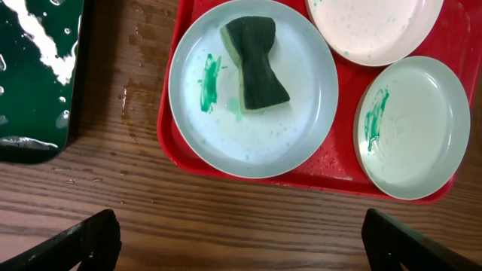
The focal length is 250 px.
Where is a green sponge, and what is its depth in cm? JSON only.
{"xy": [248, 33], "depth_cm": 23.0}
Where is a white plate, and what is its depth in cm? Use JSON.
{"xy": [254, 147], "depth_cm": 27.4}
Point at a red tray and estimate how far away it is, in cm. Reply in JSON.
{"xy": [330, 172], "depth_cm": 30.7}
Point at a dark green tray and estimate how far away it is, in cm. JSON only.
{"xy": [35, 97], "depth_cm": 21.8}
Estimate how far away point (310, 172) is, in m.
0.299
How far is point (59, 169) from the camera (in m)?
0.232
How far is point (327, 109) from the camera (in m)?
0.279
